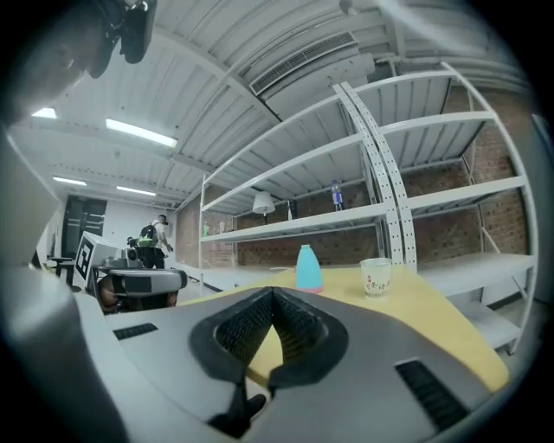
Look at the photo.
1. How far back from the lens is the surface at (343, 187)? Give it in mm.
About 1223 millimetres.
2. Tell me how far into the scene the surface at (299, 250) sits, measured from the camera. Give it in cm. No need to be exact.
Maybe 145 centimetres.
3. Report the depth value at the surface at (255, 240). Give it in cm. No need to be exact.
Its depth is about 187 centimetres.
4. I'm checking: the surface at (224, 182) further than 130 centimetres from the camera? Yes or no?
yes
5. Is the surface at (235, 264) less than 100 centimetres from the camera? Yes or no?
no
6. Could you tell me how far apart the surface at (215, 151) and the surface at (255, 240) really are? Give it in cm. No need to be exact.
It's about 209 centimetres.
